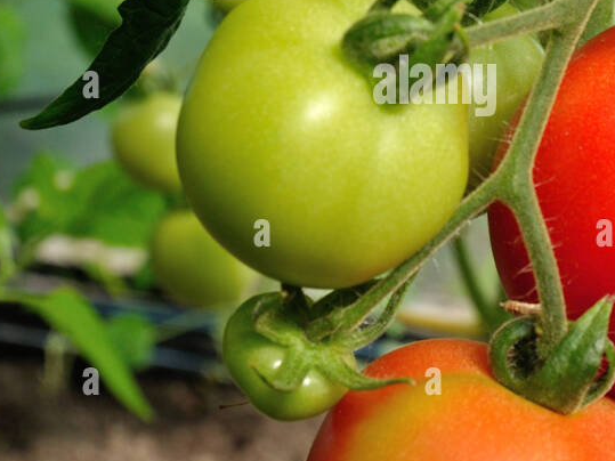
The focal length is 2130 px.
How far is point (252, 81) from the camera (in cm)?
35.5
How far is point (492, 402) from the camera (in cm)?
38.9
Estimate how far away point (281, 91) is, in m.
0.353
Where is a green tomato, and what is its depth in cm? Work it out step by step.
Location: (313, 144)
Endpoints: (231, 14), (391, 265)
Apparent size = sqrt((391 - 231)**2 + (265 - 14)**2) = 298 px
Physical size ~ 5.0 cm
Depth = focal length * physical size / apparent size = 2130 * 5.0 / 298 = 35.7 cm
